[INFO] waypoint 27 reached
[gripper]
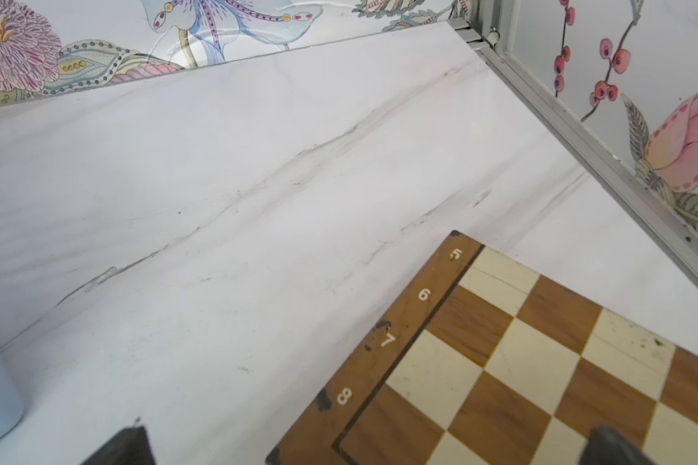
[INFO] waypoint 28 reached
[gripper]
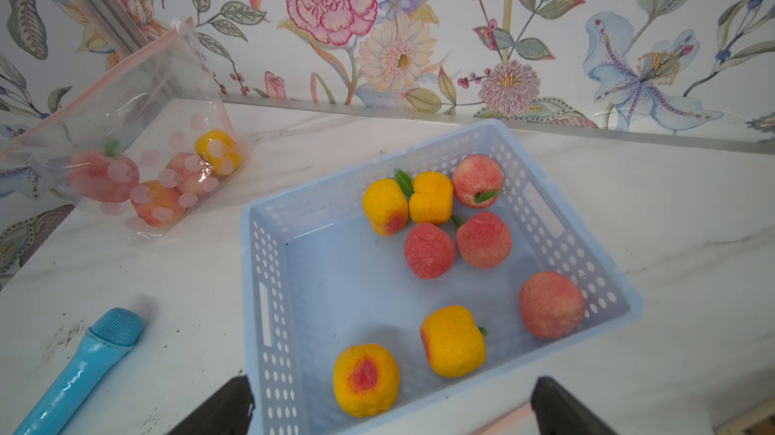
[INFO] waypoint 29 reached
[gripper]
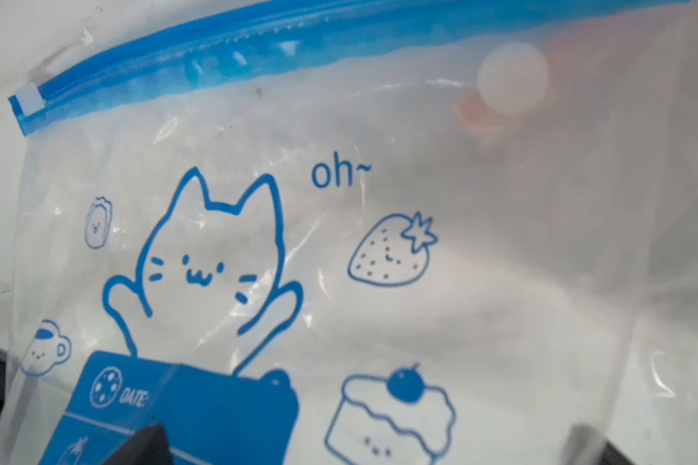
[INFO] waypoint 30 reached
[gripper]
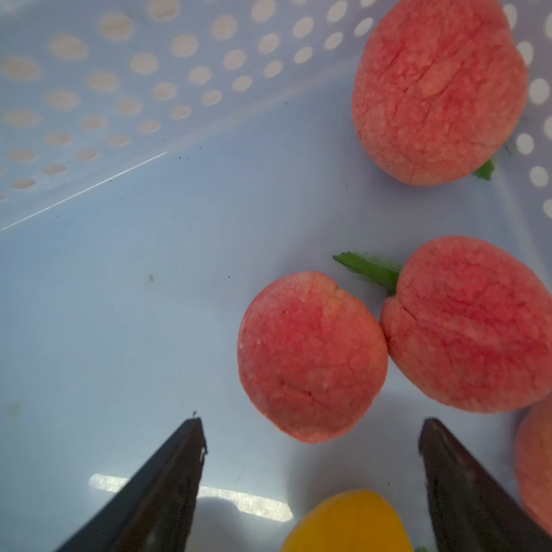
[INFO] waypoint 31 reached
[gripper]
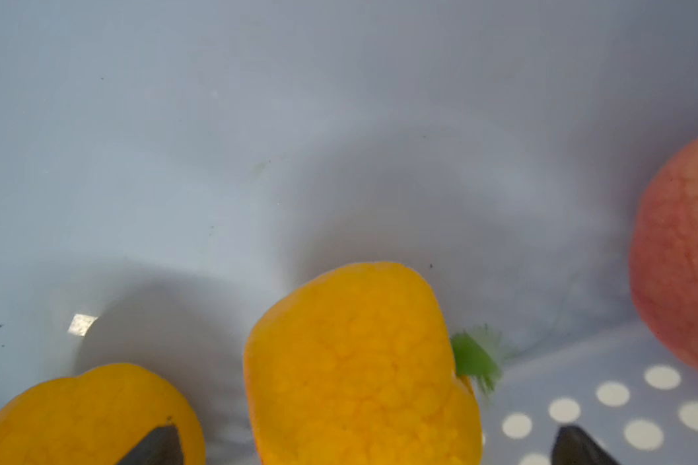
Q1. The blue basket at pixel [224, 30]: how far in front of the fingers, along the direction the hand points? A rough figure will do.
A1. 7 cm

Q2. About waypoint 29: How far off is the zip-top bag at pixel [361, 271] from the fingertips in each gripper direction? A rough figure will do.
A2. left 0 cm, then up 1 cm, then forward 5 cm

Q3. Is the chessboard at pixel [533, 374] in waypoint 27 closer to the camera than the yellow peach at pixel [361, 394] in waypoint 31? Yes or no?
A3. no

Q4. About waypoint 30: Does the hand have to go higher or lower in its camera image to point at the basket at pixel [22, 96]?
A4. up

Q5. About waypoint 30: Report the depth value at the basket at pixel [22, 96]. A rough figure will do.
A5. 9 cm

